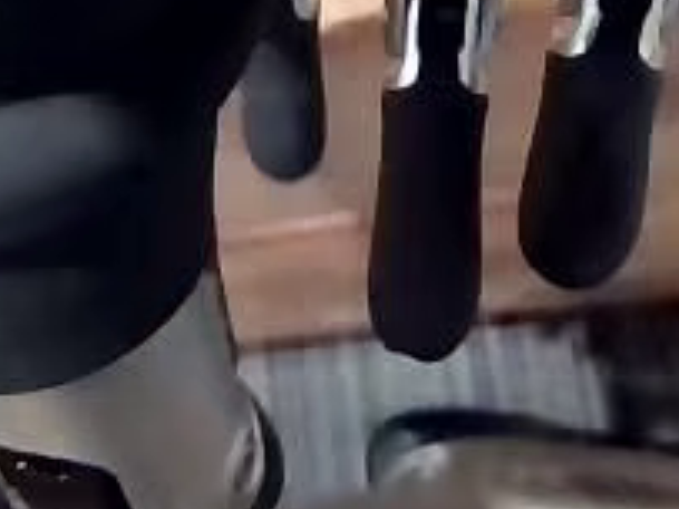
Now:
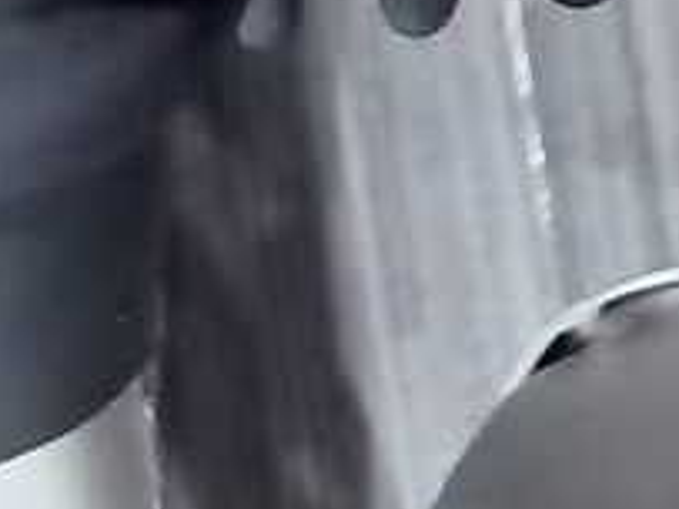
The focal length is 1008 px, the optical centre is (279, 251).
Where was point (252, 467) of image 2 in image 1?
out of view
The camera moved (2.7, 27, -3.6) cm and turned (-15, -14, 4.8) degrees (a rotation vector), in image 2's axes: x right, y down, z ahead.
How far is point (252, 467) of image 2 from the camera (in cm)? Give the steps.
Match in image 1: out of view, so can't triangulate
Depth ≈ 69.4 cm
